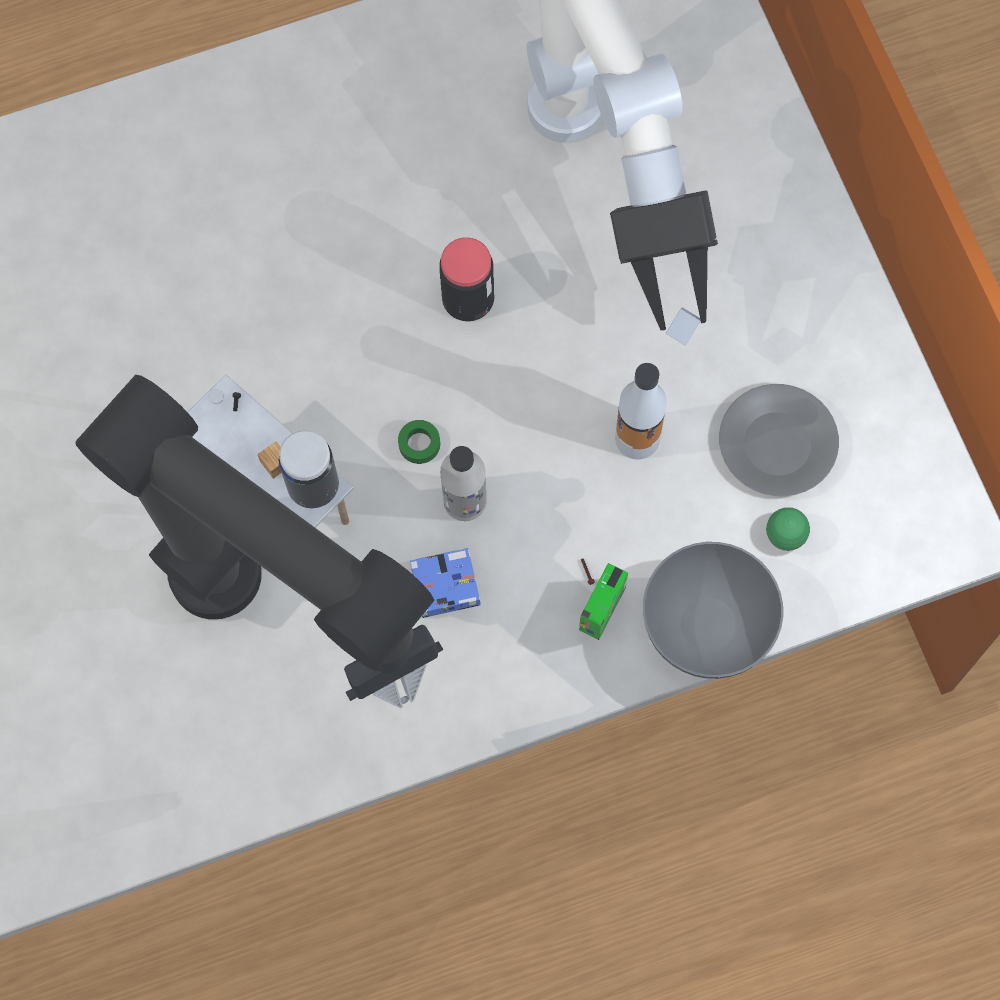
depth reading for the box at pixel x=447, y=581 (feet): 9
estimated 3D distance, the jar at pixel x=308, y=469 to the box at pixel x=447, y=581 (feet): 1
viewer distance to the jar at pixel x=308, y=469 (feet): 8
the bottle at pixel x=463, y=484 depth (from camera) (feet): 9
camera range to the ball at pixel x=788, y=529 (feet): 9
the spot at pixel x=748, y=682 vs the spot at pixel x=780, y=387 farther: spot at pixel x=748, y=682
